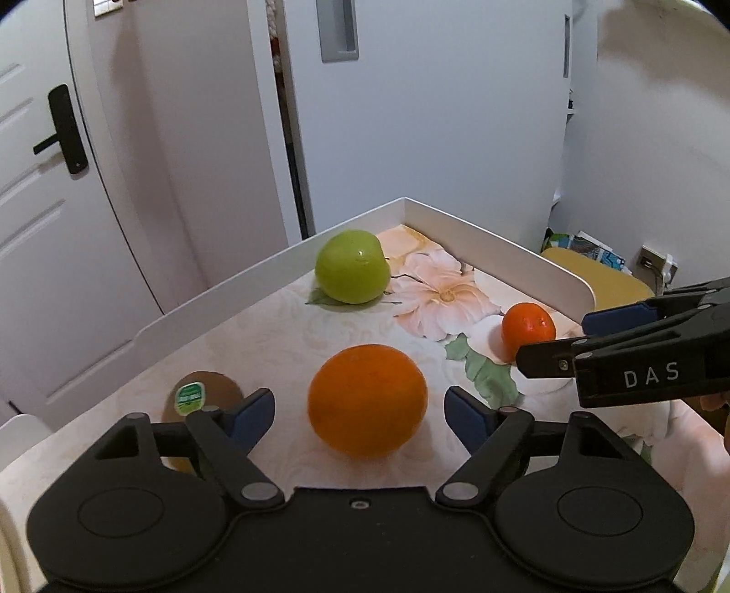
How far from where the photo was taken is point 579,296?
21.1 centimetres

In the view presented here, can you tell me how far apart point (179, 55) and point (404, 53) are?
328 millimetres

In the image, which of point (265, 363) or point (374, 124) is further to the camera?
point (374, 124)

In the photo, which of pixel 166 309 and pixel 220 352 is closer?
pixel 220 352

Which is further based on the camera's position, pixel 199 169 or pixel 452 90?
pixel 199 169

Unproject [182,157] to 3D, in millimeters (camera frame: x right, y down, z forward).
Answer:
(-363, -324, 570)

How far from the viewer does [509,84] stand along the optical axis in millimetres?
470

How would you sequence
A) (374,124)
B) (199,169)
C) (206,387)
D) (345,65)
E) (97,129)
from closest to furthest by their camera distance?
(206,387)
(345,65)
(374,124)
(199,169)
(97,129)

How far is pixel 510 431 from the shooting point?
3.27 inches

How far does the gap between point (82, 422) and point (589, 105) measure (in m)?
1.352

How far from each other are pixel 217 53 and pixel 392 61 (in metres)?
0.191

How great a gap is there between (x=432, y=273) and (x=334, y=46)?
0.243 metres

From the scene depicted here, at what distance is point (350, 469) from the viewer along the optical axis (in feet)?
0.549

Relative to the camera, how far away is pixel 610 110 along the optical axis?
70.7 centimetres

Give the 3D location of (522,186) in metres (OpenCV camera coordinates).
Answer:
(0.380, -0.304, 0.692)

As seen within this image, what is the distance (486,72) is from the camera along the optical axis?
0.410 meters

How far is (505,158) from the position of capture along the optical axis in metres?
0.578

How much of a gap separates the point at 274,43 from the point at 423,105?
0.210 meters

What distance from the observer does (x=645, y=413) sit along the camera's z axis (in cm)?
16.1

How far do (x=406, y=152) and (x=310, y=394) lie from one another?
1.123ft

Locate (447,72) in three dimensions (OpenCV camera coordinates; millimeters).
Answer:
(117, -327, 359)

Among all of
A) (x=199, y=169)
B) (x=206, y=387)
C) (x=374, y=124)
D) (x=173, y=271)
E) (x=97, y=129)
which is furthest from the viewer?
(x=173, y=271)

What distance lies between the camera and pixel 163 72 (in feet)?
1.395
